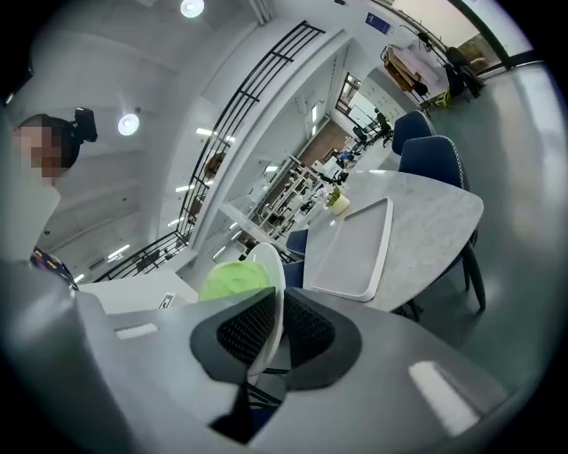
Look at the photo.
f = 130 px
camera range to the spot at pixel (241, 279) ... 11.4 centimeters.
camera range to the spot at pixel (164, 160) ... 303.3 centimeters.
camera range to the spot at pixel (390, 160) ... 257.1 centimeters.
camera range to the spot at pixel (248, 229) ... 365.1 centimeters.
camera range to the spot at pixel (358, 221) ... 56.3 centimeters.
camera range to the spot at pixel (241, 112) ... 274.7 centimeters.
